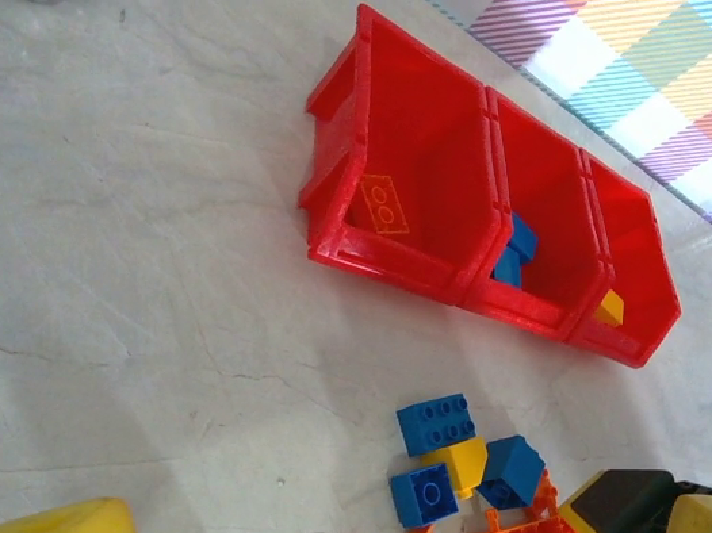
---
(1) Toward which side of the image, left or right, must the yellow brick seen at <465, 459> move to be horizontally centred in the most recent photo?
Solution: Left.
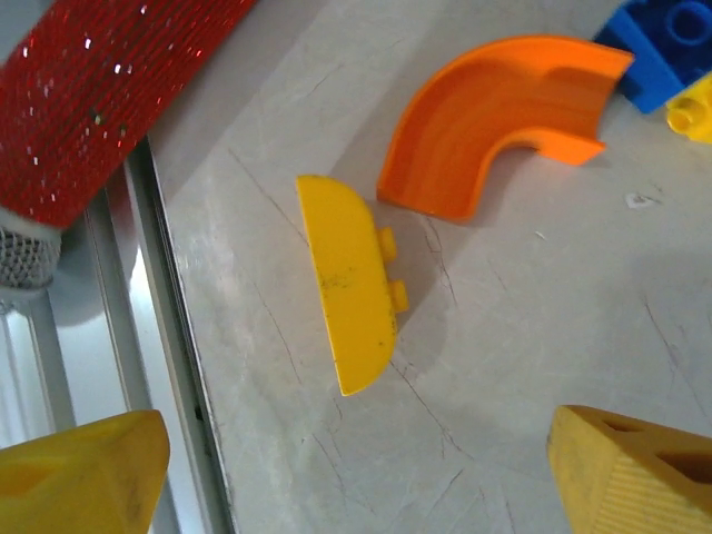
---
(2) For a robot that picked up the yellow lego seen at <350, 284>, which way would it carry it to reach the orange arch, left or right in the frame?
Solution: Right.
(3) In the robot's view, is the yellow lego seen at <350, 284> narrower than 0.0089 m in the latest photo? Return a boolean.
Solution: False
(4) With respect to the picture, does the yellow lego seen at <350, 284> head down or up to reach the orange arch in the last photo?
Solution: Up.
